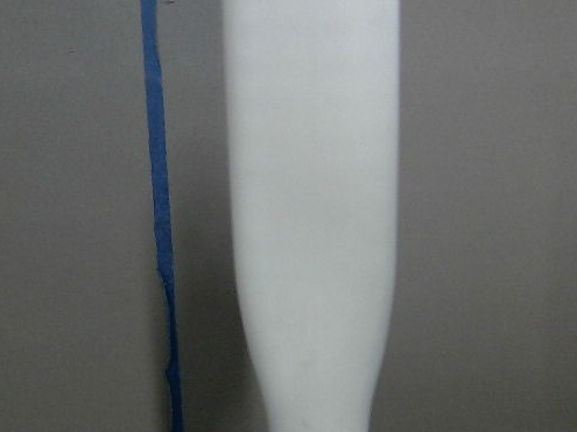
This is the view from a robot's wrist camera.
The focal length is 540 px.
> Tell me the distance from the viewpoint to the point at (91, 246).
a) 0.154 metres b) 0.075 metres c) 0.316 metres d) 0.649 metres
c
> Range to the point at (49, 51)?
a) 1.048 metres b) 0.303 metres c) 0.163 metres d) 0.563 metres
b
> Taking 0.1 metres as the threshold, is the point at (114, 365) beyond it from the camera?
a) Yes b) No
a
